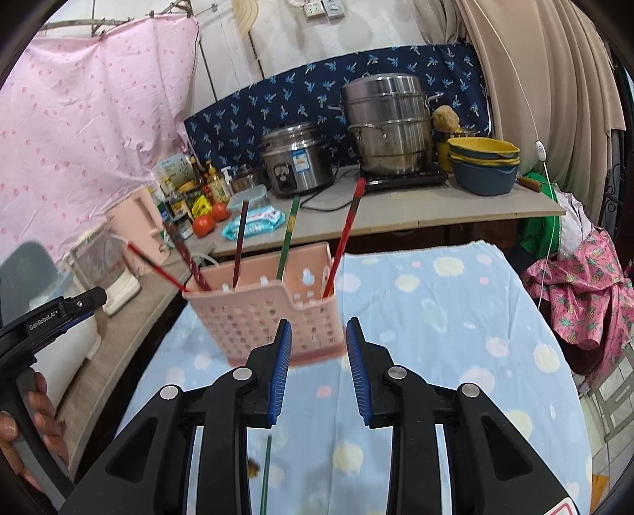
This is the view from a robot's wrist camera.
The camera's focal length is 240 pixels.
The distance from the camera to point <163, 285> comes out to 20.7 inches.
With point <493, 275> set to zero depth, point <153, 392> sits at -2.2 inches.
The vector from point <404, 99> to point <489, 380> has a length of 27.1 inches.
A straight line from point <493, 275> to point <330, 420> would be 14.4 inches long.
